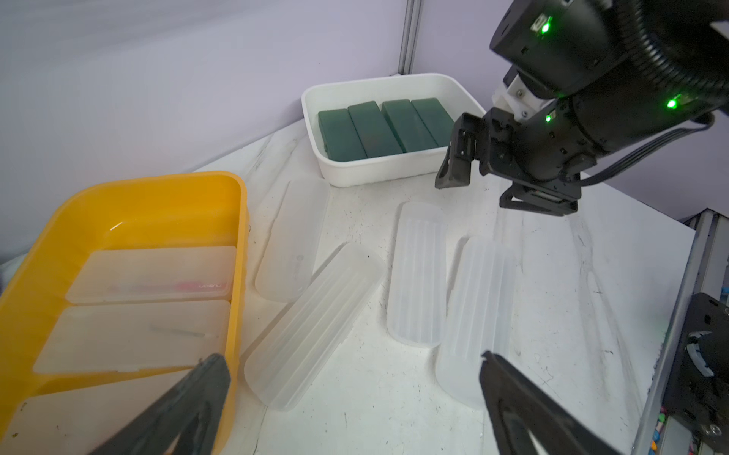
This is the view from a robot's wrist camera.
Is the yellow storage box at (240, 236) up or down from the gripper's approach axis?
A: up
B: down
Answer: B
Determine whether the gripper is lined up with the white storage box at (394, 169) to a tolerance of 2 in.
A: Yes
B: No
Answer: B
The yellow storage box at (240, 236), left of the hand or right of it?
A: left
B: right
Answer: A
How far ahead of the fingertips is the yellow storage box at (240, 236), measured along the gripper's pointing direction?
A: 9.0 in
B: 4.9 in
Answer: A
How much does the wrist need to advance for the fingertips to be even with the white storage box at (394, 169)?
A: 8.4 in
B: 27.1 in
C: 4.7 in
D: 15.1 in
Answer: D
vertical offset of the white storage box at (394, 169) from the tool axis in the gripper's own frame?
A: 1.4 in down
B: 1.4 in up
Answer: A
